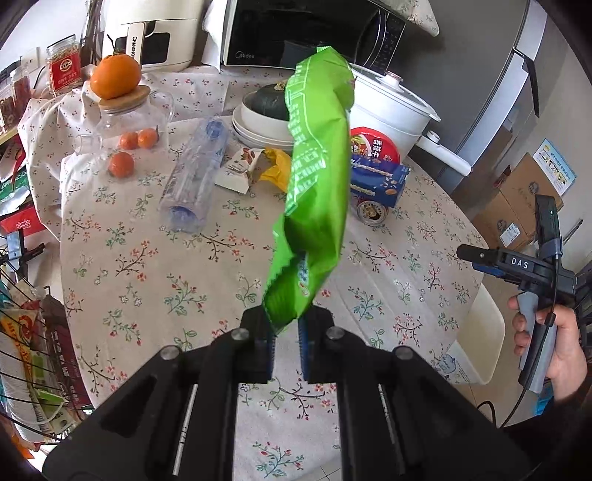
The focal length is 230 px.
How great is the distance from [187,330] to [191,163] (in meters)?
0.20

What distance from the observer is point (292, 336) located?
0.734 ft

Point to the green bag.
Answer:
(314, 185)

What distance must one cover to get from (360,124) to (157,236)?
39.0 centimetres

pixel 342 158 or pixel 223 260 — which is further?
pixel 223 260

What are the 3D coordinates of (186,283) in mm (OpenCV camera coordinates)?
(-110, 56, 229)

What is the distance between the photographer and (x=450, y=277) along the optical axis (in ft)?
1.07

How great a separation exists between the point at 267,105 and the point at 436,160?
0.58m

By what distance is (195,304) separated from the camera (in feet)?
0.72

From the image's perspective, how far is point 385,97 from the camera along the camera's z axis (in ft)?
1.05

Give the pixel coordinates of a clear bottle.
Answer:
[194,174]

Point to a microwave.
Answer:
(307, 33)

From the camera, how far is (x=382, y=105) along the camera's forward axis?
0.33 meters

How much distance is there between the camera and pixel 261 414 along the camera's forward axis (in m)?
0.17

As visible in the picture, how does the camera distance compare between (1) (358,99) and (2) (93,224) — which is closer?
(2) (93,224)

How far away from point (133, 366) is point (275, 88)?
0.45 m

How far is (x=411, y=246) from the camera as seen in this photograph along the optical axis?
0.35 m

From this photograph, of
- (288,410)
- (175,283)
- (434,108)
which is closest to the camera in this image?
(288,410)

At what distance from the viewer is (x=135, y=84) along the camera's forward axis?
0.22 metres

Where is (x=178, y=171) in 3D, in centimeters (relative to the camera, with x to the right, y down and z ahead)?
(-13.3, -7.7, 25.3)
